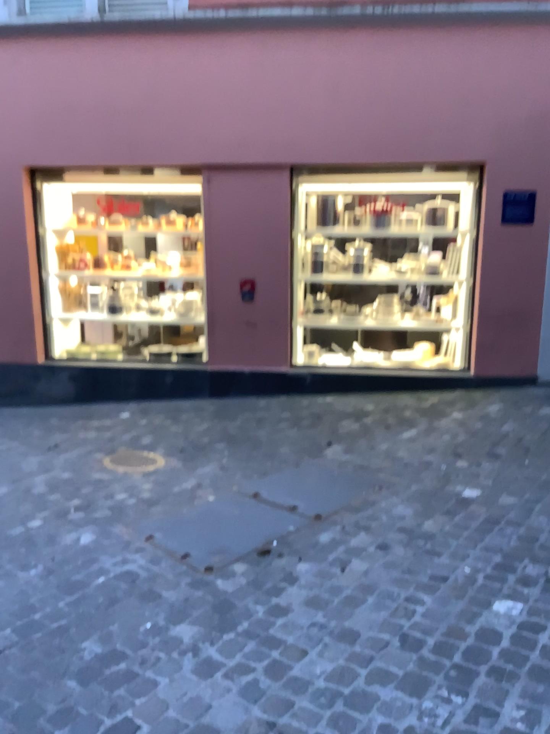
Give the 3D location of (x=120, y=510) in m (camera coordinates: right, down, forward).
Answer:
(-0.85, 0.84, 3.40)

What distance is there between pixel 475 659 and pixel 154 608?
46.4 inches

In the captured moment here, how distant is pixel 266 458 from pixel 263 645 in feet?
7.04

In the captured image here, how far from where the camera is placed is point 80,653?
2105 mm

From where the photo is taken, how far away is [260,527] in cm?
309

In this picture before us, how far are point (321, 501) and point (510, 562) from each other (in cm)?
110

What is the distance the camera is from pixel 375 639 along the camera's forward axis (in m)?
2.08

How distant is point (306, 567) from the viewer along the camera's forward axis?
2.63 m

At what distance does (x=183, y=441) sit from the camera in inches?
188

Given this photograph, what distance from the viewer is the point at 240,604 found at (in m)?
2.37

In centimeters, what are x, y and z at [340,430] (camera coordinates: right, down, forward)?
(52, 56, 480)

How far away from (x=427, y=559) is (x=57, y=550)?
1.72m

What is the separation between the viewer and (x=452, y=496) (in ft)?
10.9

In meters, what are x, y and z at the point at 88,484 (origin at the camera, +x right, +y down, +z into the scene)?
(-1.16, 0.79, 3.86)

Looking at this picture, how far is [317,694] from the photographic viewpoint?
1.82 metres

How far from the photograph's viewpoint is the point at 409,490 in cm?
345
